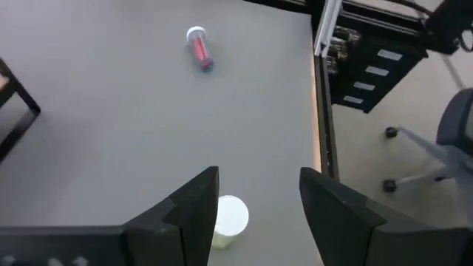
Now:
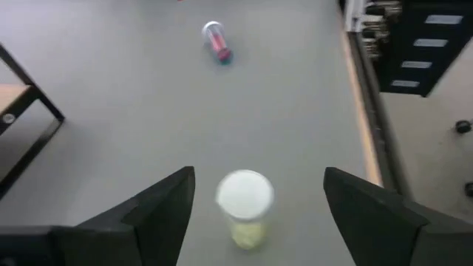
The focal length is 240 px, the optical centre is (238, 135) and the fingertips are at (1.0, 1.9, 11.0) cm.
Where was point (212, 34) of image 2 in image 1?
[196, 40]
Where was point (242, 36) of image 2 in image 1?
[223, 44]
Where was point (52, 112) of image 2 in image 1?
[26, 103]
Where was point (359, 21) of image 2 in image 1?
[326, 47]
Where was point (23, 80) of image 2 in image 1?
[0, 71]
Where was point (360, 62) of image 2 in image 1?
[320, 81]
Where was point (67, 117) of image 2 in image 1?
[43, 108]
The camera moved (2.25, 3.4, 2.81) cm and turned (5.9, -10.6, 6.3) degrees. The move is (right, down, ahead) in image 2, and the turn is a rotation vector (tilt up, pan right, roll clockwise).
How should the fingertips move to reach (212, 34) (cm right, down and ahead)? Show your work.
In image 1: (196, 40)
Lens distortion: small
Without the rotation = (196, 40) rotated by (-5.9, 10.6, -6.3) degrees = (233, 71)
Disparity in y = 71 - 34 = 37 px
Pixels from centre = 71 - 135 = -64 px
Depth = (focal length * move down - pixels from centre * move ahead) / disparity = (240 * 3.4 - (-64) * 2.81) / 37 = (816 - (-179.84)) / 37 = 995.84 / 37 = 26.9 cm
Right of the camera = (x - centre x) * depth / focal length = (212 - 238) * 26.9 / 240 = -2.9 cm
Down from the camera = (y - centre y) * depth / focal length = (34 - 135) * 26.9 / 240 = -11.3 cm
From the fingertips = (right, down, depth) - fingertips = (-2.9, -11.3, 26.9) - (1.0, 1.9, 11.0) = (-3.9, -13.2, 15.9) cm
Would the fingertips close on that exact spot? no
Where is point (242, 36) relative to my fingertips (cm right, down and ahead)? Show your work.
In image 1: (223, 44)
Lens distortion: small
Without the rotation = (223, 44) rotated by (-5.9, 10.6, -6.3) degrees = (259, 71)
Disparity in y = 71 - 36 = 35 px
Pixels from centre = 71 - 135 = -64 px
Depth = (focal length * move down - pixels from centre * move ahead) / disparity = (240 * 3.4 - (-64) * 2.81) / 35 = (816 - (-179.84)) / 35 = 995.84 / 35 = 28.5 cm
Right of the camera = (x - centre x) * depth / focal length = (242 - 238) * 28.5 / 240 = 0.5 cm
Down from the camera = (y - centre y) * depth / focal length = (36 - 135) * 28.5 / 240 = -11.8 cm
From the fingertips = (right, down, depth) - fingertips = (0.5, -11.8, 28.5) - (1.0, 1.9, 11.0) = (-0.5, -13.7, 17.5) cm
Would the fingertips close on that exact spot? no
